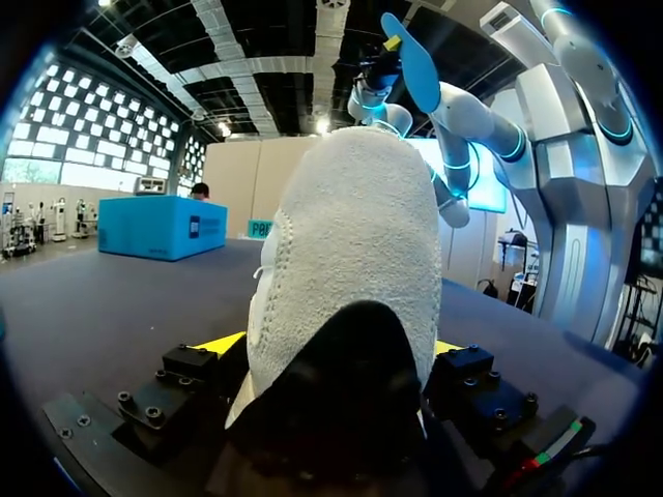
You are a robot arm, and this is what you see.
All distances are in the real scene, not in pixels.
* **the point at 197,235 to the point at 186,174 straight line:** 22.7 ft.
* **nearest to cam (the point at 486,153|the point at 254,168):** The point at 486,153.
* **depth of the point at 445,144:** 1.6 ft.
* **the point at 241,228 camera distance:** 8.1 ft.
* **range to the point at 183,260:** 1.3 ft.
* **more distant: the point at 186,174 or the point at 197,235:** The point at 186,174.
